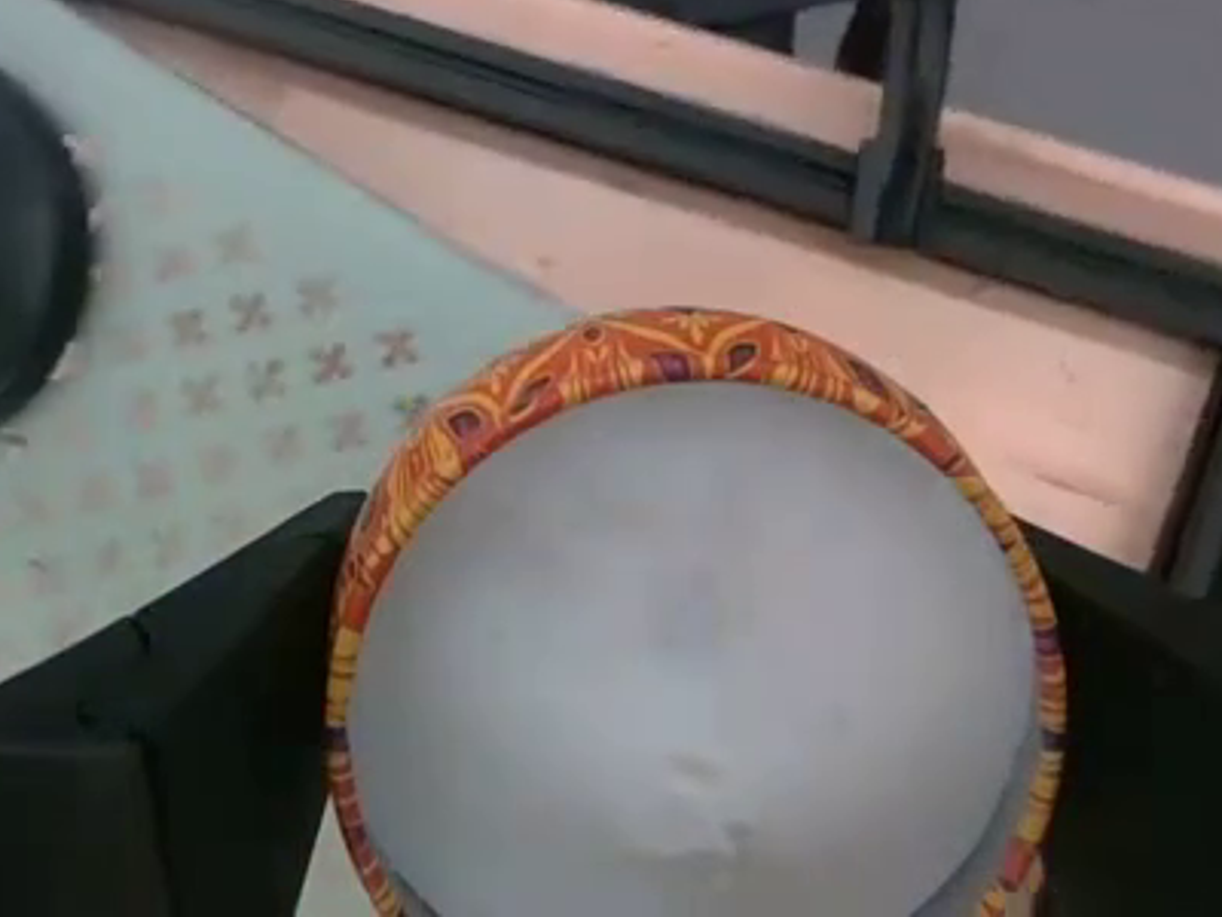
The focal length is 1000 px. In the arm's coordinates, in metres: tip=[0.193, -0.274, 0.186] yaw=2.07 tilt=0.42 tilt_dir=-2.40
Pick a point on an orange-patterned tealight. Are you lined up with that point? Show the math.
Orange-patterned tealight: pixel (691, 643)
Going straight down, the gripper lands at: (662, 537)
Error right in the picture ≈ 0.002 m
Error up in the picture ≈ -0.006 m
Picture right, in the arm's axes = (cos(yaw), sin(yaw)) = (cos(2.07), sin(2.07)) = (-0.479, 0.878)
Picture up, in the arm's axes = (-sin(yaw), cos(yaw)) = (-0.878, -0.479)
Move = error right * picture right + error up * picture up = 0.002 * (-0.479, 0.878) + (-0.006) * (-0.878, -0.479) = (0.004, 0.005) m
New position = tip + move = (0.193, -0.274) + (0.004, 0.005) = (0.197, -0.269) m
Distance to move = sqrt(0.004^2 + 0.005^2) = 0.006 m
Lined up (within 0.02 m)? 0.006 < 0.02, so yes
